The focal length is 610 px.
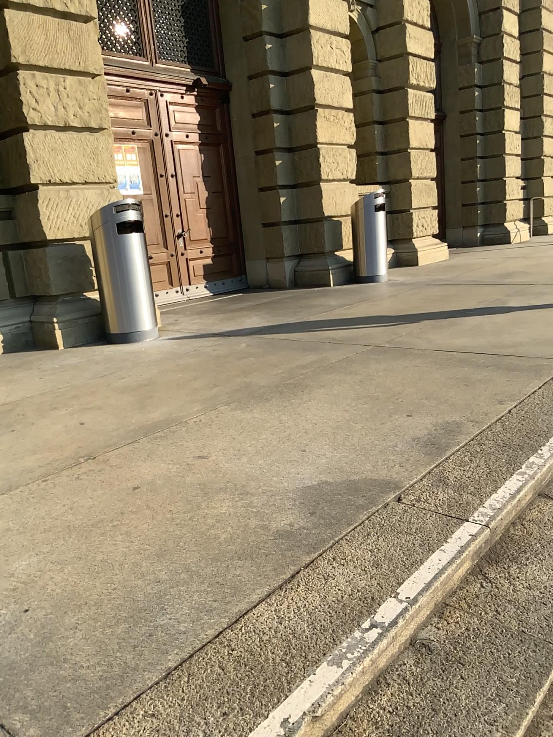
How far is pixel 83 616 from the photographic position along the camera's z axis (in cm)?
164

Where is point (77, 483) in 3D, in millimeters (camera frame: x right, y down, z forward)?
(-808, 505, 2504)

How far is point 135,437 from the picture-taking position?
299 centimetres

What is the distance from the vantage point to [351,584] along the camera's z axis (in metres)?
1.67

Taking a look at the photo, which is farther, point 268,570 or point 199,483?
point 199,483

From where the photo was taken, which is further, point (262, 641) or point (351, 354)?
point (351, 354)

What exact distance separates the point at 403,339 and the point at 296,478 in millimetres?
2337

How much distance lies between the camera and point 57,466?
106 inches

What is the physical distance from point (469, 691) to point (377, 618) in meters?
0.26

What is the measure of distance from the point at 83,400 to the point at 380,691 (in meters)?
2.67

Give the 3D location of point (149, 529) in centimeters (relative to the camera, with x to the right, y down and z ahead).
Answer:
(-43, 58, 208)

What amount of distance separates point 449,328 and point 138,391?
2.38 m

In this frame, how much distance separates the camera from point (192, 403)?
11.4ft

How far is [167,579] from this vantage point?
5.83ft

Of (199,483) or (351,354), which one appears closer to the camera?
(199,483)

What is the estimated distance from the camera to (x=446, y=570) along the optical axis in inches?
68.9

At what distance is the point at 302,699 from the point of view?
51.0 inches

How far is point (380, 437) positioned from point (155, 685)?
1.60 m

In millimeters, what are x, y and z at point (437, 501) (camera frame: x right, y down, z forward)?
(558, 483, 2102)

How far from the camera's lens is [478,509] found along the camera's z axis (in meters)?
2.01

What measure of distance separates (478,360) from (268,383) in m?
1.32

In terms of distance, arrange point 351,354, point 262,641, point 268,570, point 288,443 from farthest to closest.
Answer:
point 351,354 > point 288,443 > point 268,570 > point 262,641

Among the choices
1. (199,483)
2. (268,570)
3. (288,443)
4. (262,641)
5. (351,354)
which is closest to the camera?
(262,641)
